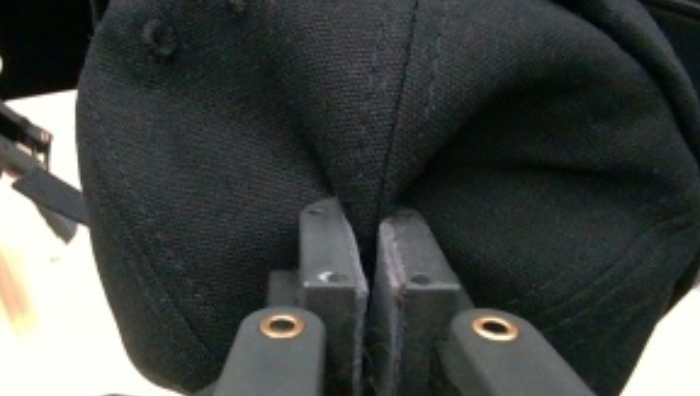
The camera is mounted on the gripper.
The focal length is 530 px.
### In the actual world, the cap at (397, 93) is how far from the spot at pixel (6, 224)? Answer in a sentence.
That's roughly 45.6 cm.

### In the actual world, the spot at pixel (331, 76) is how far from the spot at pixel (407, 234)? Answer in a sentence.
That's roughly 3.1 cm.

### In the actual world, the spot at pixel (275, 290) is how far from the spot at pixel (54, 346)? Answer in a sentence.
That's roughly 32.7 cm.

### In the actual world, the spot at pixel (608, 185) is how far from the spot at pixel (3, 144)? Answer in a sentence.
That's roughly 32.5 cm.

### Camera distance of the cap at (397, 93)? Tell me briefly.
Approximately 9.3 cm.

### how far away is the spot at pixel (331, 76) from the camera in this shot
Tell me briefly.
Somewhere near 9.4 cm.

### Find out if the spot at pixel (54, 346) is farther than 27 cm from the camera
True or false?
True.

